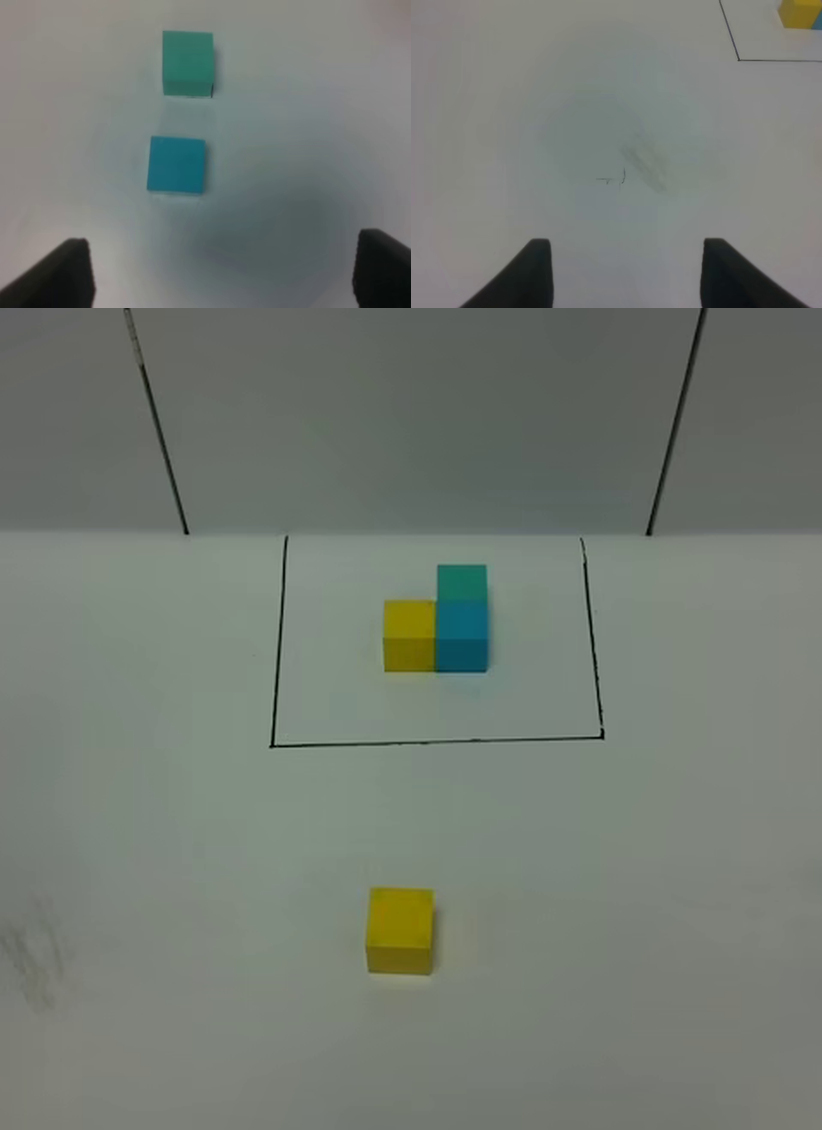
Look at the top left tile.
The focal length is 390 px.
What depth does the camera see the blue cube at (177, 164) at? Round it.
approximately 28 cm

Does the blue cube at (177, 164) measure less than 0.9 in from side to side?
no

